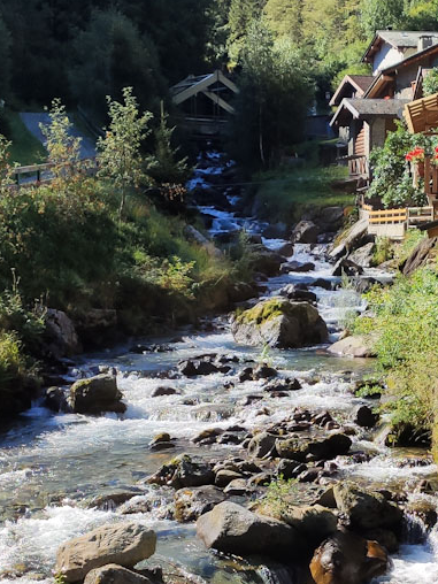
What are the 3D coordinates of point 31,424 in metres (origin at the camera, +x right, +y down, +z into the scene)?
(-3.64, 2.62, 19.49)

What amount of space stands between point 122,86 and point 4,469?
1614 inches

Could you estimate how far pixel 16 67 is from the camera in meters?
54.2

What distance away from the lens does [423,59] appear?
44.8 metres

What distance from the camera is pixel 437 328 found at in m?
18.1

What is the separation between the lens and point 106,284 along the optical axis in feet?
93.3

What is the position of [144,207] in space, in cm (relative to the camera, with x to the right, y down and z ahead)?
(-251, -284, 3501)

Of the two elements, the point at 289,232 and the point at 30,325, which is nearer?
the point at 30,325

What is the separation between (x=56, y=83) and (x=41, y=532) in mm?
44542

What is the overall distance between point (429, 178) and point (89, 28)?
38.0m

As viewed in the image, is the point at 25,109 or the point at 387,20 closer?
the point at 25,109

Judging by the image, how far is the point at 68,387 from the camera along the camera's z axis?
21.5 metres

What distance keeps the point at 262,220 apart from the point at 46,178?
16.9 m

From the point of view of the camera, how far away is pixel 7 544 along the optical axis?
1277 cm

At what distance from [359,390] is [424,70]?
21880 mm

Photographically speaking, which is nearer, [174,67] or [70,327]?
[70,327]

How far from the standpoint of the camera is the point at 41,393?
2137 cm

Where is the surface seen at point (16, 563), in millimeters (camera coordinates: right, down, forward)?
(-2478, 3331, 11999)

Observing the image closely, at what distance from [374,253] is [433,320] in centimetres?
1552

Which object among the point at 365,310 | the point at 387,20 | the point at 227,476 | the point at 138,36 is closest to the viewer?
the point at 227,476

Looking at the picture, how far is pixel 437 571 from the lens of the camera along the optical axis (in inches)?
448

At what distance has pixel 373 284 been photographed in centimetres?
2991

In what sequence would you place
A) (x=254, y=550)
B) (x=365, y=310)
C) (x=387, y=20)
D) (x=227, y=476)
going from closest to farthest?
1. (x=254, y=550)
2. (x=227, y=476)
3. (x=365, y=310)
4. (x=387, y=20)
